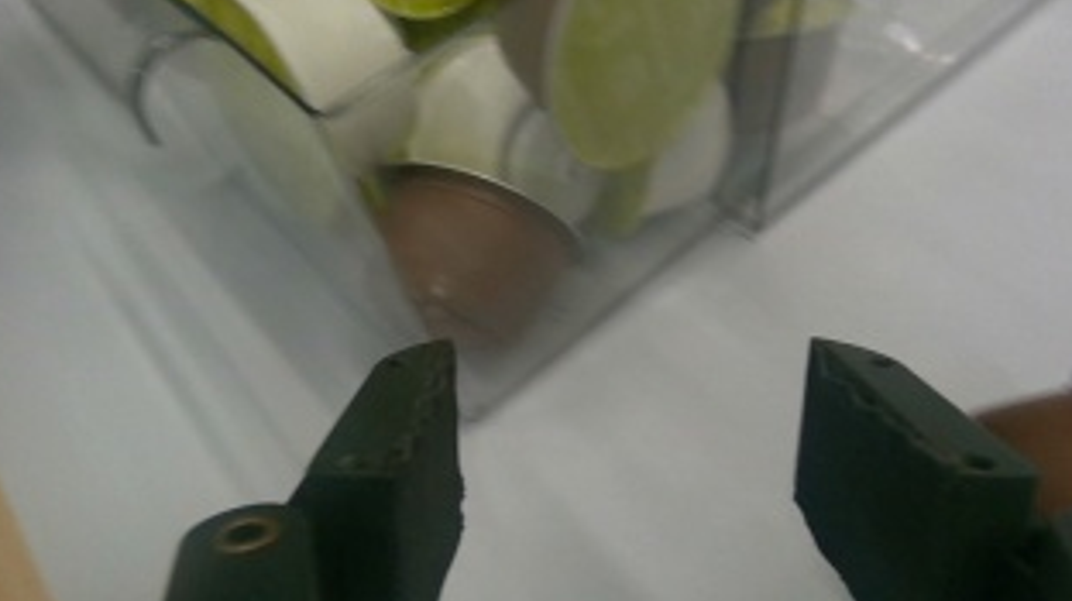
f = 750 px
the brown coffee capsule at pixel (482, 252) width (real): 4 centimetres.
